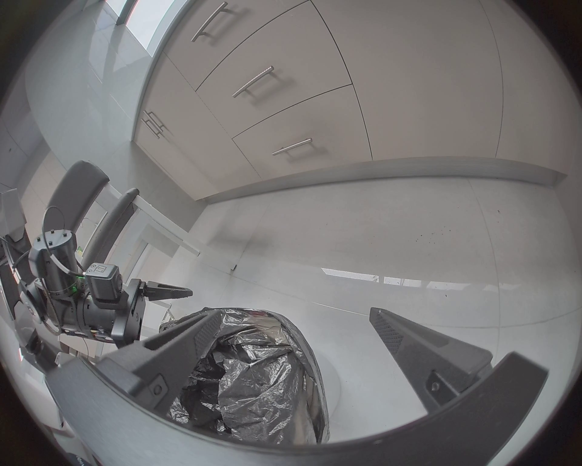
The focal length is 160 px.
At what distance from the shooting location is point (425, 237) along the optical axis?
32.3 cm

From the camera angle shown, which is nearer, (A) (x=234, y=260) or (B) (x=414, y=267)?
(B) (x=414, y=267)

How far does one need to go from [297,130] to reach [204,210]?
1.084 meters

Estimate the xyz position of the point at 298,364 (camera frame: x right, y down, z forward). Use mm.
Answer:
(5, 106, 104)

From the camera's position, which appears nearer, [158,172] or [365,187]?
[365,187]

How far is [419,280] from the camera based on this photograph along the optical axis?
11.04 inches

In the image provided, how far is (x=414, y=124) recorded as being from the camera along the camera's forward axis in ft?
0.900

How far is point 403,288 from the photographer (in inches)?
11.45

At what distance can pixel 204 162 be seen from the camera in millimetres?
692

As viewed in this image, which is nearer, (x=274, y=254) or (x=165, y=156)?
(x=274, y=254)

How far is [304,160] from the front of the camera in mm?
510

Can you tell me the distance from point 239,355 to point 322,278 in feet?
1.070

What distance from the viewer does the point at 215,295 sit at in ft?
1.842

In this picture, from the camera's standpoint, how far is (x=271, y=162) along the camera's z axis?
1.866ft

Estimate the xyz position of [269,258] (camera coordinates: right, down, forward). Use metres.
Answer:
(-0.076, 0.086, 0.540)

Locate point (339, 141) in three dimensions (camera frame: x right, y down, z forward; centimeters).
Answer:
(13.9, -26.6, 40.5)

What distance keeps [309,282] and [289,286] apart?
6.2 centimetres

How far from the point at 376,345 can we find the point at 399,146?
48.5cm

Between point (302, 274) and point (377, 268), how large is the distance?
202mm

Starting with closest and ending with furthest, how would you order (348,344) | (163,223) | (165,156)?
(348,344), (163,223), (165,156)

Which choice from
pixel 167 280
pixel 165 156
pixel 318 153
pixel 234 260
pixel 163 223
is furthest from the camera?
pixel 167 280

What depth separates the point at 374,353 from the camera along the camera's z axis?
24.6 centimetres

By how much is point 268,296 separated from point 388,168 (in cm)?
57.2
